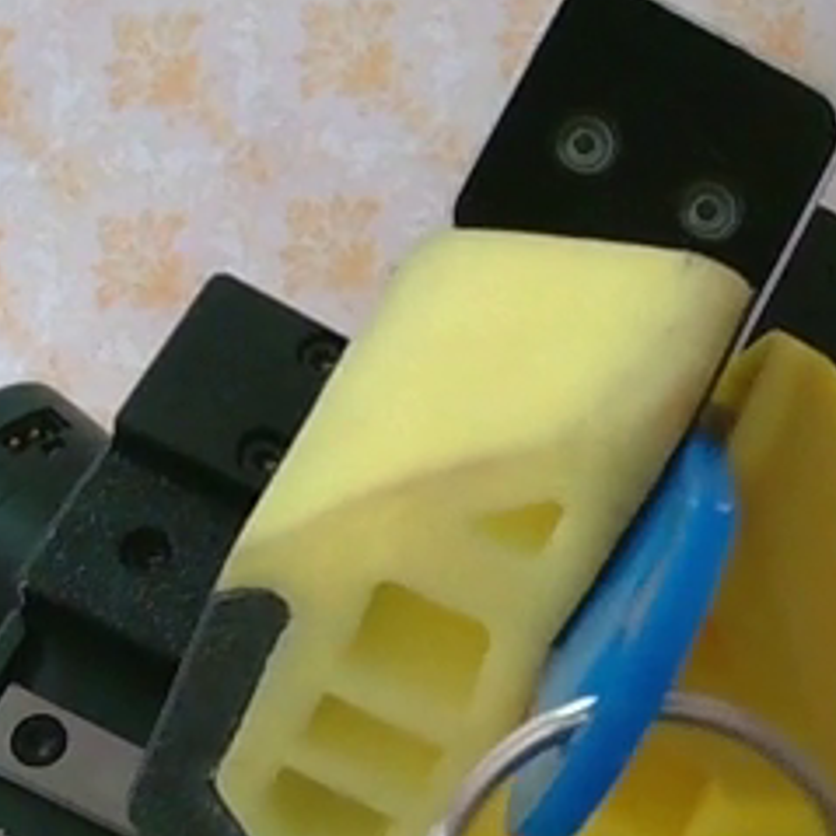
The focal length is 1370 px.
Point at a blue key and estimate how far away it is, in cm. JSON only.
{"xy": [631, 624], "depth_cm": 7.2}
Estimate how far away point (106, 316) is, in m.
0.668
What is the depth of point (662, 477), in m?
0.084
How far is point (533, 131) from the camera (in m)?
0.175
